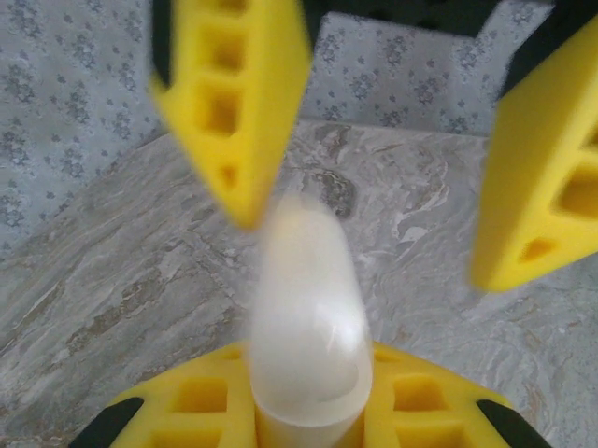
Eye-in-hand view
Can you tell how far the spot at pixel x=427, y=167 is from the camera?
approximately 52.4 centimetres
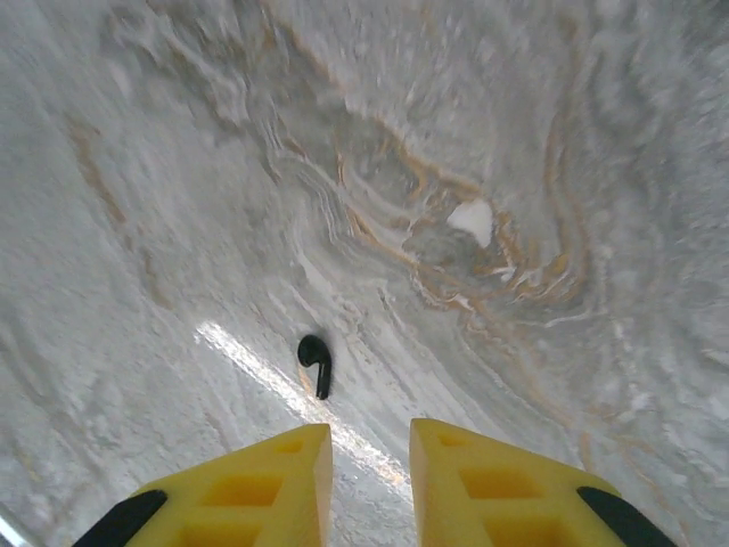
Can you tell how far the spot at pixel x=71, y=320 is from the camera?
approximately 25.0 centimetres
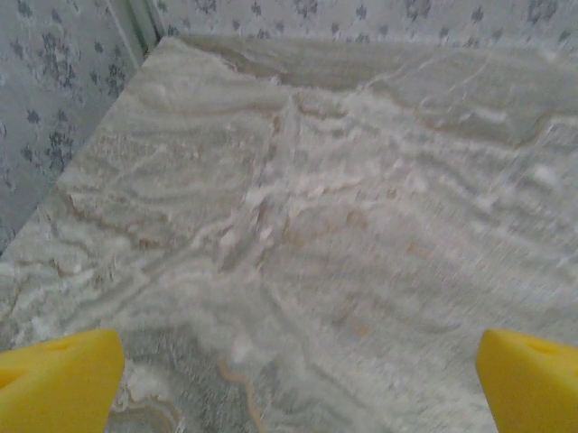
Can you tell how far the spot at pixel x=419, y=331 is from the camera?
approximately 19.4 centimetres
